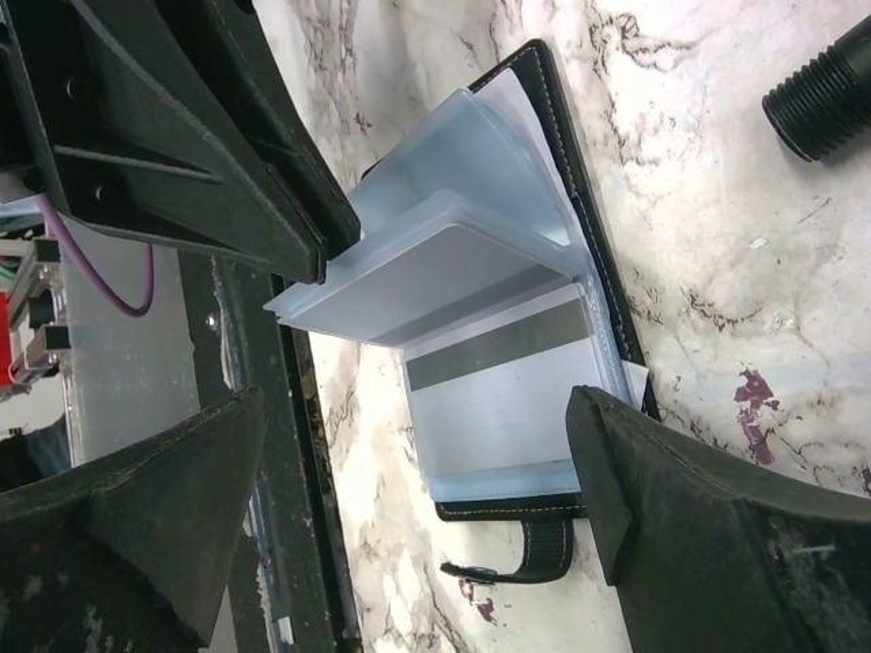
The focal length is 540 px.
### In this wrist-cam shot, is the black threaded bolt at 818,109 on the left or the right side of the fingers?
right

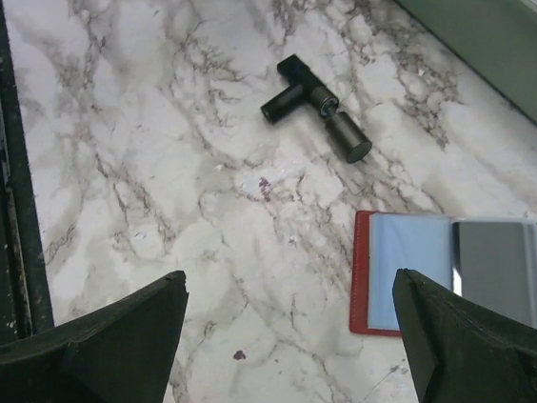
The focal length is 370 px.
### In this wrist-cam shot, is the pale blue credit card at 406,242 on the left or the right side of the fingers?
right

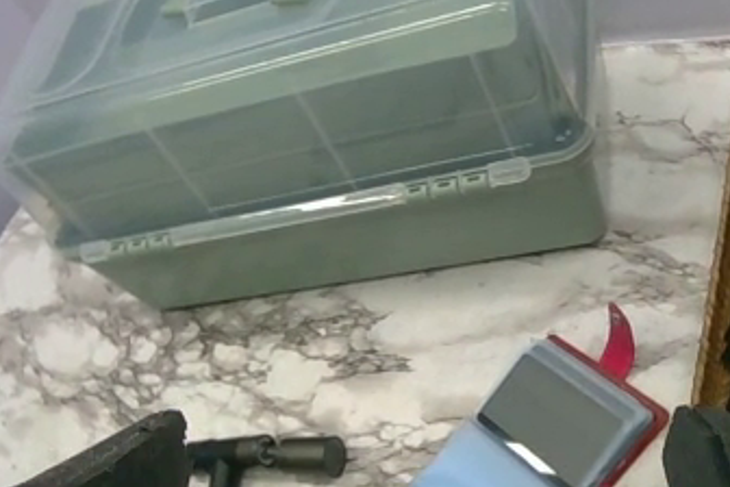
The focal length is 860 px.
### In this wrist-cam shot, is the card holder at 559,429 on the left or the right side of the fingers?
right

